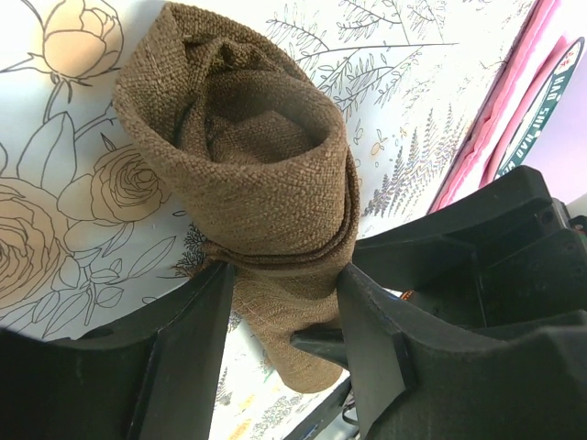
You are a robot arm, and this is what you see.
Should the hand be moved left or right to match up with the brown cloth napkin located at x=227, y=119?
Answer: left
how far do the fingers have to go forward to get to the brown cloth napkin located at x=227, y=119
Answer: approximately 1.1 centimetres
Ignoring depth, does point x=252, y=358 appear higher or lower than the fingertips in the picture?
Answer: lower
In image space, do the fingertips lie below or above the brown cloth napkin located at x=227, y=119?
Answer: below
